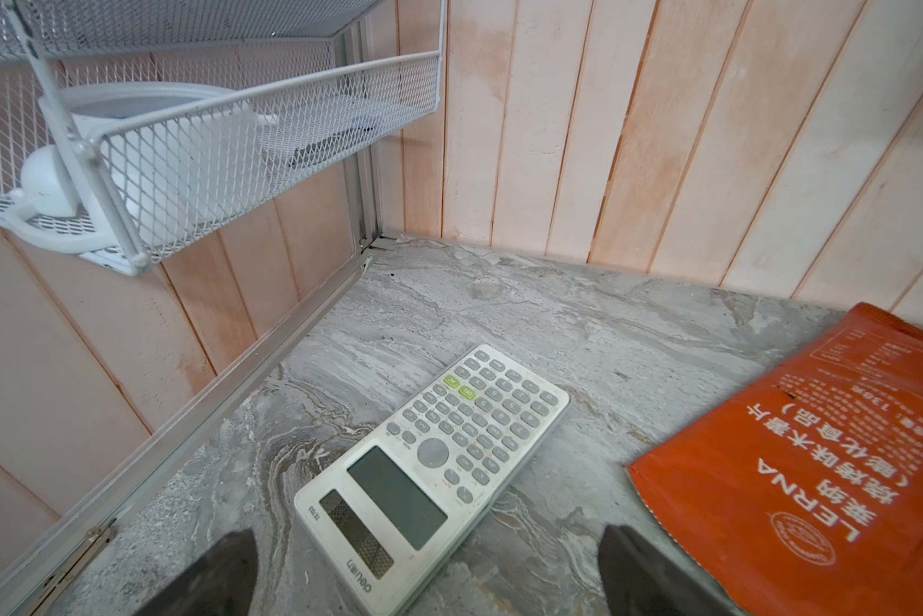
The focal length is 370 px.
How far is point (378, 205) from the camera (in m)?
0.48
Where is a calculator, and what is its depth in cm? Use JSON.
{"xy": [395, 504], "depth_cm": 18.6}
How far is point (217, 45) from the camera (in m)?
0.26
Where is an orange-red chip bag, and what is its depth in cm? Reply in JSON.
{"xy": [804, 487], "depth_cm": 19.9}
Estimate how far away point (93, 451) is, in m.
0.25
